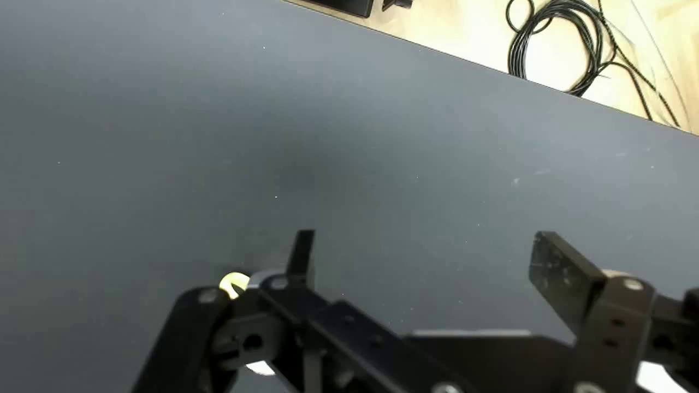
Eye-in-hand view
In the depth comparison of the point at (410, 233) and the point at (615, 79), the closer one is the point at (410, 233).
The range from the camera to the point at (175, 343) is 9.0 centimeters.
The distance from the camera to the point at (625, 348) is 8.4 centimeters.
The z-distance from the camera to the point at (605, 21) is 142.1 centimeters.
Between the point at (128, 307) and the point at (515, 345), the greater distance from the camera belongs to the point at (128, 307).
